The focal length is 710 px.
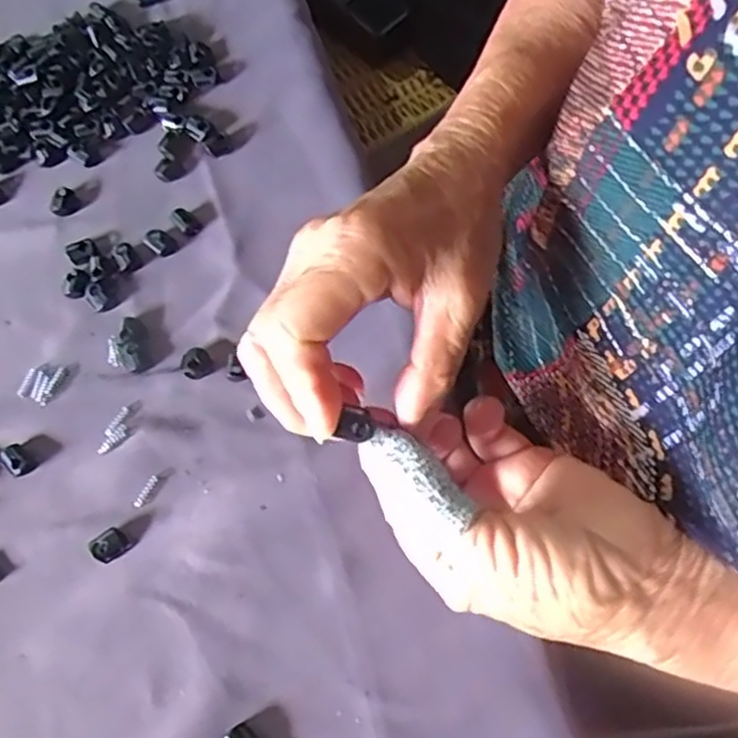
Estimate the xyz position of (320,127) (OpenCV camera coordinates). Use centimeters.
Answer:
(-2.8, -13.8, 40.5)

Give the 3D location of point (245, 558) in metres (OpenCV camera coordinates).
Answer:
(-0.056, 0.085, 0.318)

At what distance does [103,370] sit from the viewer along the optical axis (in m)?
0.357

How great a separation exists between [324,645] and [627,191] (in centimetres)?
22.1

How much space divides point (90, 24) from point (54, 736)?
384 millimetres

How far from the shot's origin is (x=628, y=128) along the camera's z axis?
0.227 meters

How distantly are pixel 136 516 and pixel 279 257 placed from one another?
150 mm

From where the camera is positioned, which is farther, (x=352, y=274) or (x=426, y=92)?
(x=426, y=92)

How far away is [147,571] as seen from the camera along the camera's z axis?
12.60 inches

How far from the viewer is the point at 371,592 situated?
1.027ft

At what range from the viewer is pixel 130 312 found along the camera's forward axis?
0.366 meters

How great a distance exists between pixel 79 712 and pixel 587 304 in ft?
0.912

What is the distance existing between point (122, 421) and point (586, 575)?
0.746ft

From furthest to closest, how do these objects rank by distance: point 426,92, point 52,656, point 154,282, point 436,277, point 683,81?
point 426,92
point 154,282
point 52,656
point 436,277
point 683,81

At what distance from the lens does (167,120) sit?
15.75 inches

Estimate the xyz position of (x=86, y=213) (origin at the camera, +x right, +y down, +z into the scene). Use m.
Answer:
(-0.155, -0.086, 0.388)

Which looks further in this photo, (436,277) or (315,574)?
(315,574)

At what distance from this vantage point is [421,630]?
307mm

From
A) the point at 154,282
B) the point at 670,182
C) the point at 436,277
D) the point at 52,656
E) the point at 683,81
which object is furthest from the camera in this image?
the point at 154,282

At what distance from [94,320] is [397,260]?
0.201 meters

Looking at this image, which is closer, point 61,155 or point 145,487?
point 145,487

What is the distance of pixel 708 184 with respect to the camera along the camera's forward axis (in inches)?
8.28

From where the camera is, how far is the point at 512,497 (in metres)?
0.289
